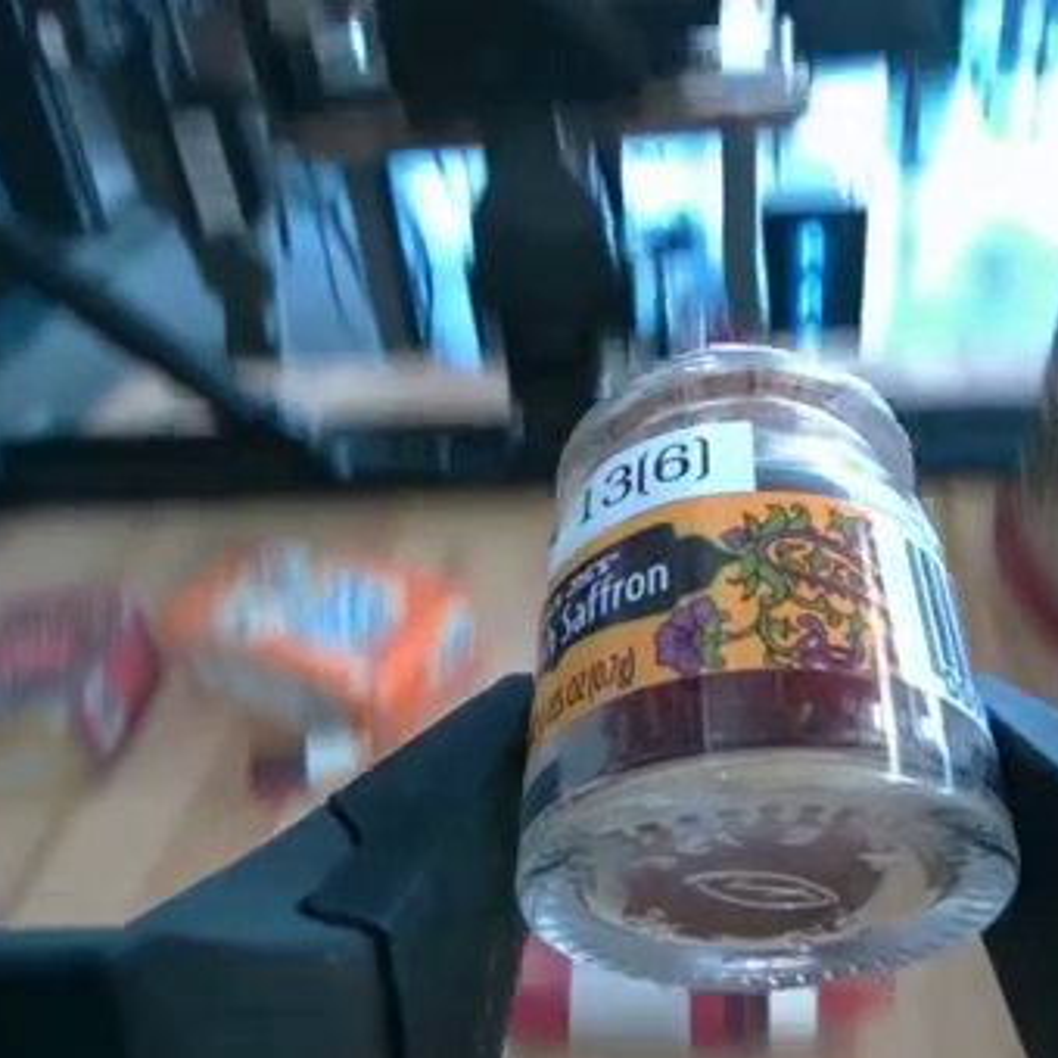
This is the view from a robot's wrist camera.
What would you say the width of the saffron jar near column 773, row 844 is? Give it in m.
0.035

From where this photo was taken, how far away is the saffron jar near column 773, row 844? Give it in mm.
75

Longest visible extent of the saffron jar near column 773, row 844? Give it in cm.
6.0

